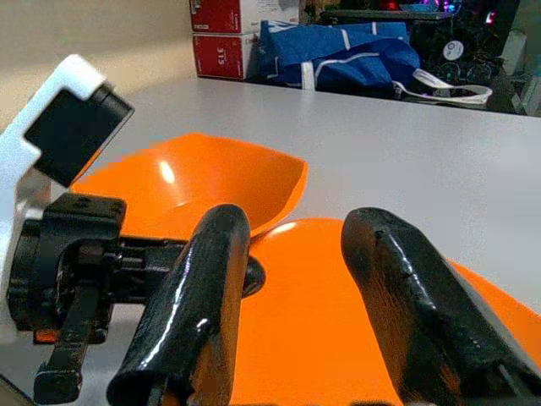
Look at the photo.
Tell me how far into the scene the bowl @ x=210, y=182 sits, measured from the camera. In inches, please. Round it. approx. 14 inches
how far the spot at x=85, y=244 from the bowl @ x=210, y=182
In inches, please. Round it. approx. 9 inches
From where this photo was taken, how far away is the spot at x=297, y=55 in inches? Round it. approx. 29 inches
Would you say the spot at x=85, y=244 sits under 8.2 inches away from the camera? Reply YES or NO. YES
